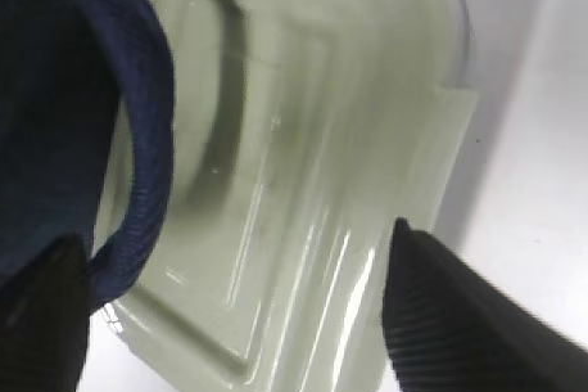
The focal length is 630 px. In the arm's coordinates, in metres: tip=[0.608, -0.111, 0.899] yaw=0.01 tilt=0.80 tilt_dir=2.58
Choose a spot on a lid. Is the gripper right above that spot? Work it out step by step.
Lid: at (304, 188)
Where the gripper would land: (361, 236)
Offset right in the picture ~ -0.015 m
Offset up in the picture ~ 0.011 m
Picture right, in the arm's axes = (cos(yaw), sin(yaw)) = (cos(0.01), sin(0.01)) = (1.000, 0.010)
Picture up, in the arm's axes = (-sin(yaw), cos(yaw)) = (-0.010, 1.000)
Move = offset right * picture right + offset up * picture up = -0.015 * (1.000, 0.010) + 0.011 * (-0.010, 1.000) = (-0.015, 0.011) m
Goal = tip + move = (0.608, -0.111) + (-0.015, 0.011) = (0.593, -0.100) m
Length of the move = sqrt((-0.015)**2 + 0.011**2) = 0.019 m
Lined up (within 0.02 m)? 0.019 < 0.02, so yes
